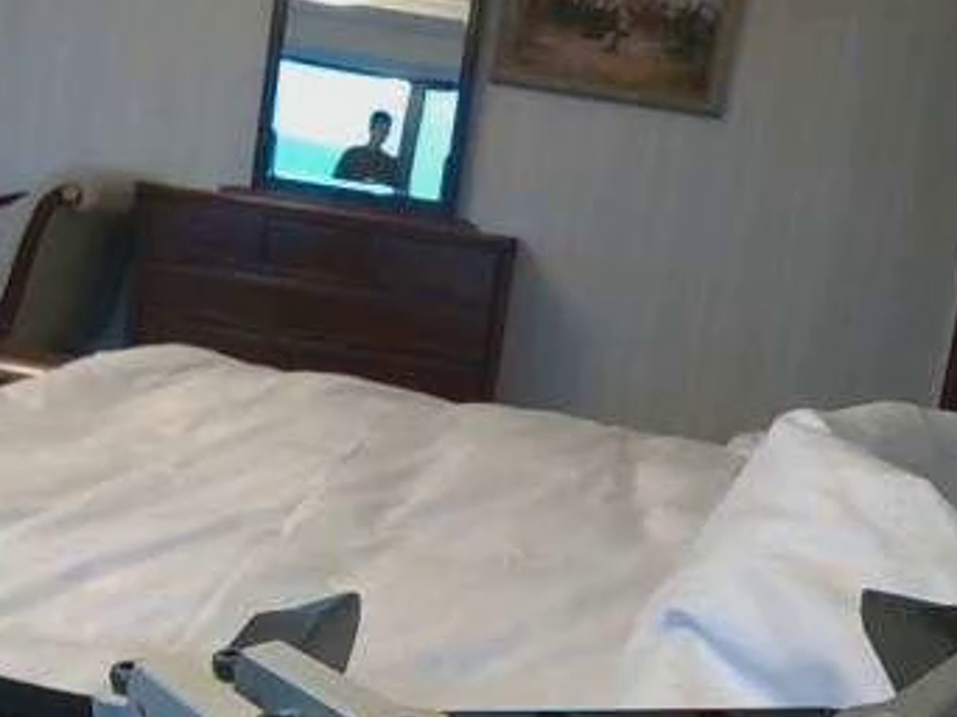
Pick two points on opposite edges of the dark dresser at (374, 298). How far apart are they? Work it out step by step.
Actual span ≈ 113.0 cm
Endpoints: (138, 259), (505, 320)
Span in pixels = √((505 - 138)² + (320 - 259)²) = 372 px
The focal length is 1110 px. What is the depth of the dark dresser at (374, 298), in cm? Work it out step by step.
Distance from the camera = focal length · actual span / span in pixels = 1110 · 113.0 / 372 = 337.2 cm
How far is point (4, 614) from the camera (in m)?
0.780
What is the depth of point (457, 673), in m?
0.801
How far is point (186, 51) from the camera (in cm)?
373.9
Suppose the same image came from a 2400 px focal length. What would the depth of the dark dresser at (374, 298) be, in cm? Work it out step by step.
Distance from the camera = focal length · actual span / span in pixels = 2400 · 113.0 / 372 = 729.0 cm
